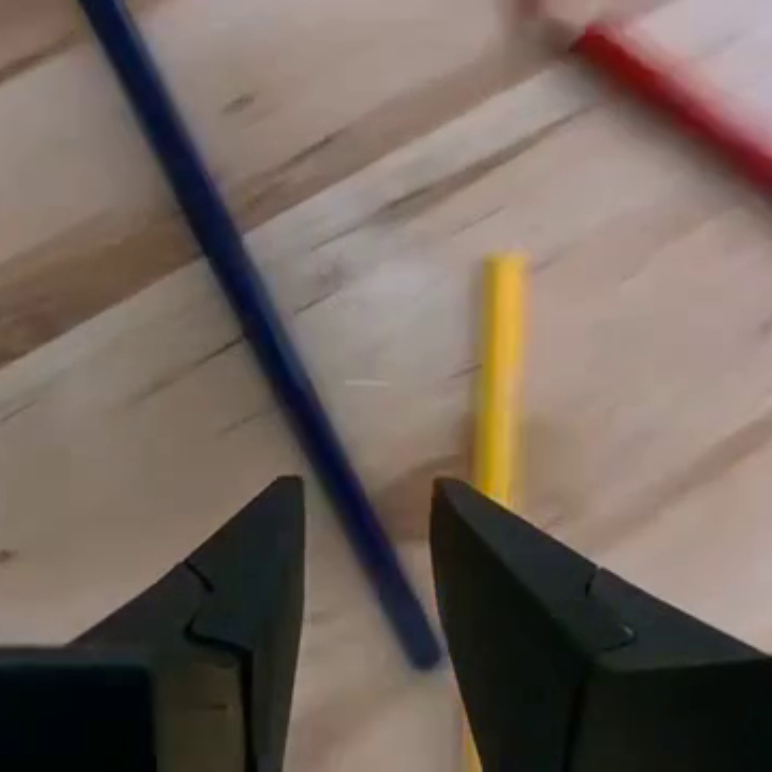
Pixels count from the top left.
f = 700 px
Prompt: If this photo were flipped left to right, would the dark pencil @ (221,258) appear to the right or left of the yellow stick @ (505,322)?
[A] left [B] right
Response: [B]

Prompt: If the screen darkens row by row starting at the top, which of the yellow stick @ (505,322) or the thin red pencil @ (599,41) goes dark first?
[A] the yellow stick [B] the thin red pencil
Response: [B]

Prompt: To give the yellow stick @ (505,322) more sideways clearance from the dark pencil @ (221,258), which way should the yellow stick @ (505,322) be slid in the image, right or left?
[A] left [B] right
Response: [B]

